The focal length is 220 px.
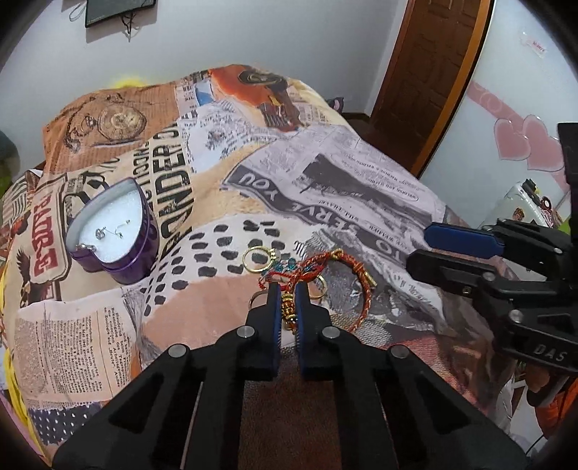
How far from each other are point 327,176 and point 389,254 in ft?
0.43

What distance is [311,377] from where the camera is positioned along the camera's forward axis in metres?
0.07

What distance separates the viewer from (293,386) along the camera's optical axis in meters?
0.09

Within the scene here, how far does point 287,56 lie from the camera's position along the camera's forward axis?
1.17 m

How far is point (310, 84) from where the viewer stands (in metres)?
1.46

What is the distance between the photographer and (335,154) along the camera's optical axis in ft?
0.97

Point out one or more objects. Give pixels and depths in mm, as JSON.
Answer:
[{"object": "bedspread", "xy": [361, 188], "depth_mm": 252}]

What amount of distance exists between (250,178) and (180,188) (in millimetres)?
86

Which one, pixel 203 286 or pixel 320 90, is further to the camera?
pixel 320 90

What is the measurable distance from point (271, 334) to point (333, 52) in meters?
1.89

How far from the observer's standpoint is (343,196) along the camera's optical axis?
0.22 meters

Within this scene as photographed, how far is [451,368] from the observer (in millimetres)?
86

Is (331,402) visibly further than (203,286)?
No

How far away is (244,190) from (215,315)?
0.11 metres

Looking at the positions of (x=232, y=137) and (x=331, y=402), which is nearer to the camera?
(x=331, y=402)

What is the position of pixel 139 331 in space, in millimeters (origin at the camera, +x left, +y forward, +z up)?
(96, 108, -63)

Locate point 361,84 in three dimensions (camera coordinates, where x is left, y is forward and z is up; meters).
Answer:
(-0.669, 1.648, 1.377)

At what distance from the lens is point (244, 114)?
1.243 ft
